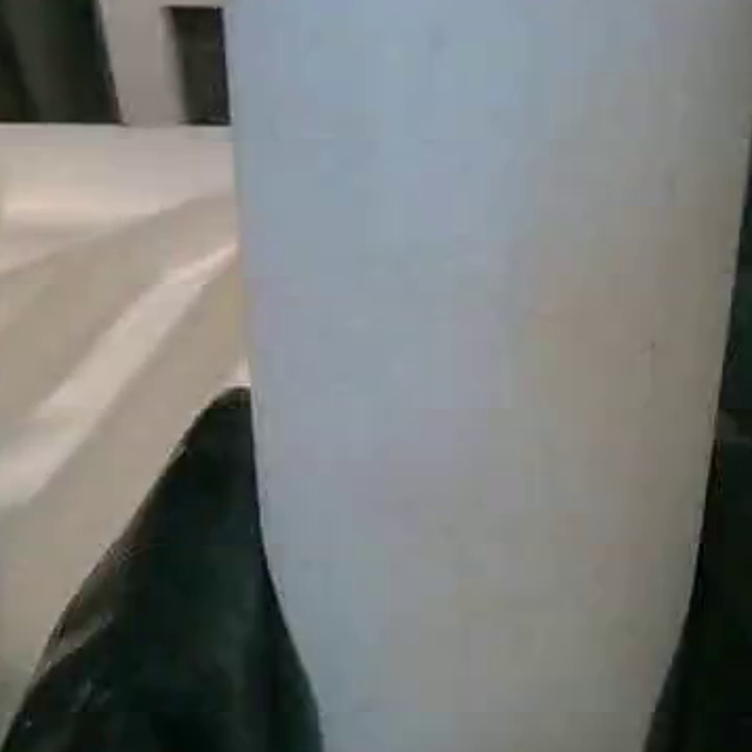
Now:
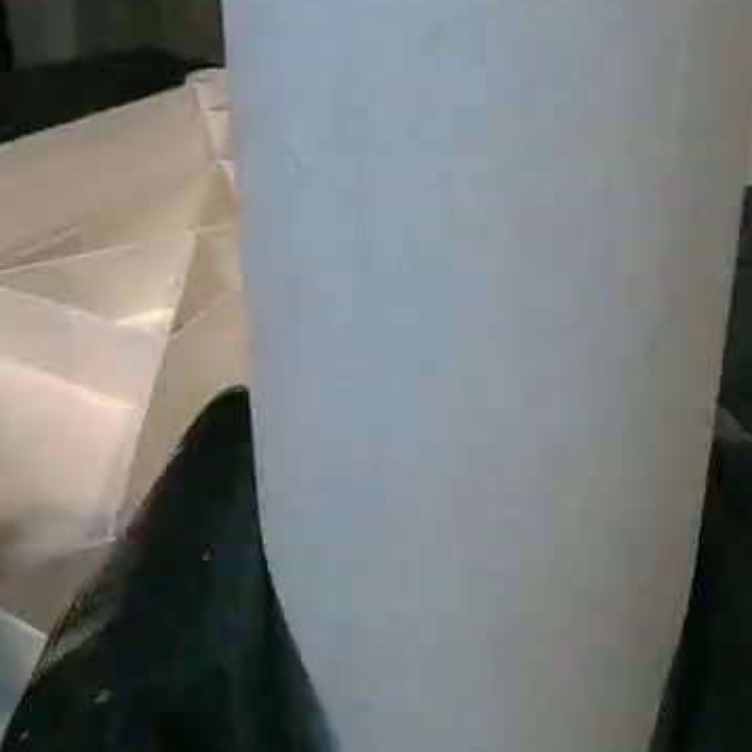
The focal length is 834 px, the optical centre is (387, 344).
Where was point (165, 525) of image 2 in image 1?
on the gripper
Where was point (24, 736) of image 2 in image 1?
on the gripper
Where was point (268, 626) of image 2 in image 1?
on the gripper
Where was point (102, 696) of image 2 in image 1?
on the gripper
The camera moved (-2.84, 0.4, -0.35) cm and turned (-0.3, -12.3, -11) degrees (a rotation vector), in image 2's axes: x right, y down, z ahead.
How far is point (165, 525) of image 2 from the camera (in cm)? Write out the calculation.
In image 1: it moves with the camera, so can't triangulate
Estimated depth ≈ 7.3 cm
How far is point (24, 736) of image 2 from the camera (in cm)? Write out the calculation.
In image 1: it moves with the camera, so can't triangulate
Estimated depth ≈ 5.8 cm
